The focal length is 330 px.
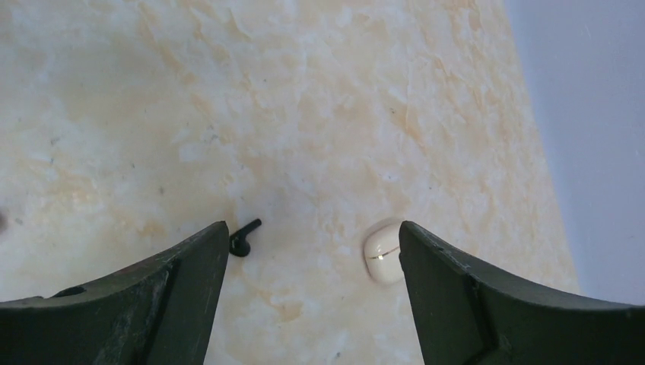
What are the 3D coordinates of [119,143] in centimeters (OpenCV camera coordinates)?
(-12.4, -2.5, 19.9)

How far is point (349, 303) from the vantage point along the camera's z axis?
272mm

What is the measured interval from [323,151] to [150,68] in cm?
13.8

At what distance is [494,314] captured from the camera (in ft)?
0.227

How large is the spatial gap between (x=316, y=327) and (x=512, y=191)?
1.008 ft

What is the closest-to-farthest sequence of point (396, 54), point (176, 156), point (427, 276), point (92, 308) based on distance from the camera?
point (92, 308) → point (427, 276) → point (176, 156) → point (396, 54)

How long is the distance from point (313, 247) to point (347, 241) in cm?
3.2

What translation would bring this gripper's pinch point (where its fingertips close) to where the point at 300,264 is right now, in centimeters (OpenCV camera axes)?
(-1.3, 4.1, 10.4)

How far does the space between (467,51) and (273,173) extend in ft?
0.980

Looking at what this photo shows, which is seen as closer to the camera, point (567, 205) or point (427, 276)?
point (427, 276)

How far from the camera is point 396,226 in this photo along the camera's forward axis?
0.950 ft

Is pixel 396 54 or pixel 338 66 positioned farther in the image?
pixel 396 54

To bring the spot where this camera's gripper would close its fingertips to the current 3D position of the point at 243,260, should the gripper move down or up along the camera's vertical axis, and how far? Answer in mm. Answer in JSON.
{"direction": "down", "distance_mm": 33}

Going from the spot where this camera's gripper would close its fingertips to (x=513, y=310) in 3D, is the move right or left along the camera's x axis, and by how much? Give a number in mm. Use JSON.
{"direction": "right", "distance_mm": 41}

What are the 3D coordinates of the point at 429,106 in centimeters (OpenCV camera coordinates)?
(11.3, -8.3, 34.7)

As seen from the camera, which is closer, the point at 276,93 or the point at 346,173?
the point at 276,93

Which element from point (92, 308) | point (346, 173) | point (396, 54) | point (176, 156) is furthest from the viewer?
point (396, 54)

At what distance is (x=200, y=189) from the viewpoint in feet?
0.725

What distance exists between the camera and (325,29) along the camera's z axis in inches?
11.35

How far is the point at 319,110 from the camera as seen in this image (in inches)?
10.86

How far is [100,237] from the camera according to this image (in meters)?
0.190

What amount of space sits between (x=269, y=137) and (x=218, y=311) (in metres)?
0.128

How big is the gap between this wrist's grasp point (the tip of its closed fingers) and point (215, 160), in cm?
11.2

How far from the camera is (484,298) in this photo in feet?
0.242

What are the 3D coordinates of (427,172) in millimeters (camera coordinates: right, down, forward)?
(107, -12, 336)

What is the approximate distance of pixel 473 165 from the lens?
376 mm

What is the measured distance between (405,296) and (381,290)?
0.029 meters
